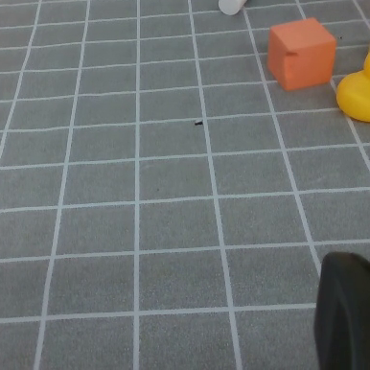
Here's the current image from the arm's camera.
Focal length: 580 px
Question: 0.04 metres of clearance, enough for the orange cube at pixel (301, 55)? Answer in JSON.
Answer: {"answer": false}

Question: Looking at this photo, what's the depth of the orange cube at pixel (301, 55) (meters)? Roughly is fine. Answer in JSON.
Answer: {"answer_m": 0.44}

